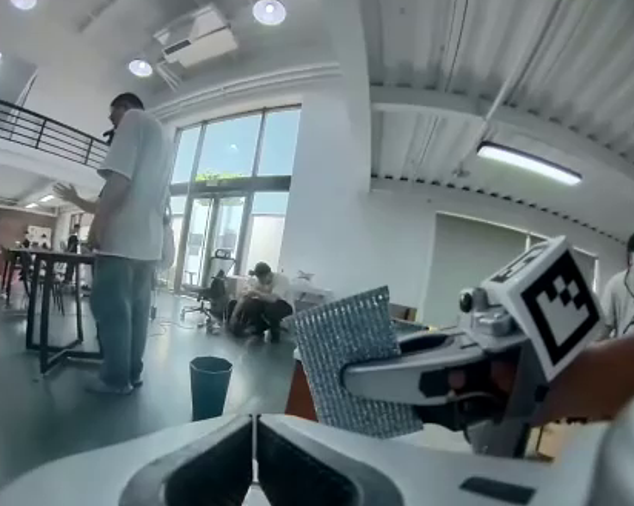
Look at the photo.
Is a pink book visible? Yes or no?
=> No.
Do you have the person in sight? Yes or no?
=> Yes.
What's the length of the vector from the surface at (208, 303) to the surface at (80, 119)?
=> 5.83 meters.
